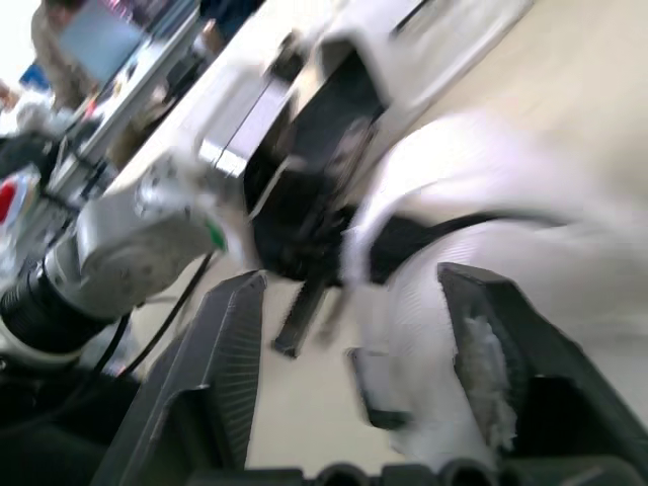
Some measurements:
Distance, the surface at (183,159) to the surface at (20,417)?
Options: 237 mm | 117 mm
Answer: 237 mm
Next: the surface at (20,417) or the surface at (506,419), which is closer to the camera?
Options: the surface at (506,419) | the surface at (20,417)
Answer: the surface at (506,419)
Depth reading at the surface at (94,304)?
Options: 488 mm | 47 mm | 223 mm | 102 mm
Answer: 223 mm
Any idea how far the surface at (94,304) is from the surface at (506,419)?
Options: 223 mm | 1019 mm | 477 mm | 105 mm
Answer: 223 mm
Is the surface at (183,159) at a shallower depth than the surface at (256,307)?
Options: Yes | No
Answer: No
Tell me if the surface at (486,278) is nearer to the camera than 50 mm.
Options: No | Yes
Answer: No
